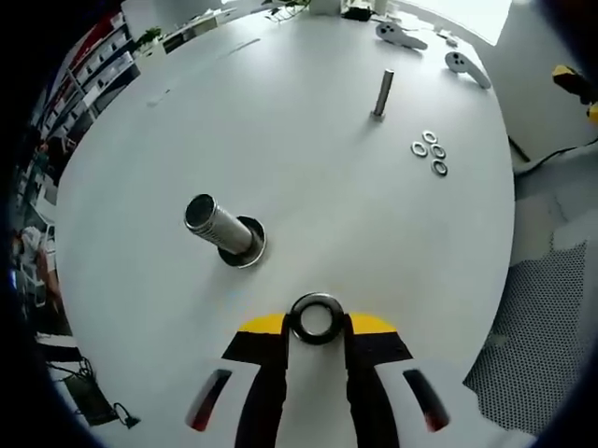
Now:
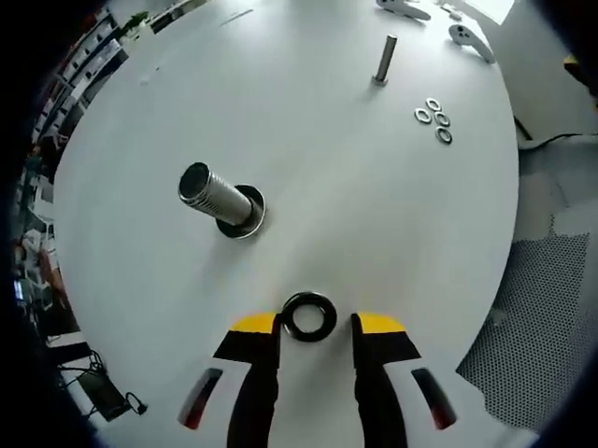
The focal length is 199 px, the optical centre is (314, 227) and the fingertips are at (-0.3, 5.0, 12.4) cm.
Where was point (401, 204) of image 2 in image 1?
[398, 236]
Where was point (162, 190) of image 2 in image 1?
[164, 212]
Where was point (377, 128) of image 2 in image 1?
[374, 163]
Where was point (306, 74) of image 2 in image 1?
[307, 107]
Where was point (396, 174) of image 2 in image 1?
[393, 207]
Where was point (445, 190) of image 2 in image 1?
[441, 221]
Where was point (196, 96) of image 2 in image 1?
[202, 124]
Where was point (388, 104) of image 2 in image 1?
[385, 138]
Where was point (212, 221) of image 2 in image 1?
[214, 249]
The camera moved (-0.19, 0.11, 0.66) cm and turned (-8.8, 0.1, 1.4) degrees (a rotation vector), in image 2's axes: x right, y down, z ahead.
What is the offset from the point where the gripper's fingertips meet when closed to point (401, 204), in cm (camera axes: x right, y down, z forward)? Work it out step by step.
Match in image 1: (398, 236)
Lens distortion: small
With the camera's turn undone = (398, 236) rotated by (8.8, -0.1, -1.4) degrees = (398, 203)
Shift in x = 398 - 401 = -3 px, too small to triangulate
Depth by eye ≈ 13.5 cm
Right of the camera ≈ 6.3 cm
Down from the camera ≈ -1.7 cm
From the fingertips = (right, down, depth) - fingertips = (6.3, -1.7, 13.5) - (-0.3, 5.0, 12.4) = (6.6, -6.7, 1.1) cm
Would closing now pinch that exact spot? no
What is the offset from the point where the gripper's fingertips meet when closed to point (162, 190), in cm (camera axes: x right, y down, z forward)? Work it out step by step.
Match in image 1: (164, 212)
Lens distortion: too large to triangulate
Depth by eye ≈ 14.0 cm
Right of the camera ≈ -14.0 cm
Down from the camera ≈ -3.4 cm
From the fingertips = (right, down, depth) - fingertips = (-14.0, -3.4, 14.0) - (-0.3, 5.0, 12.4) = (-13.7, -8.4, 1.6) cm
Would closing now pinch that exact spot? no
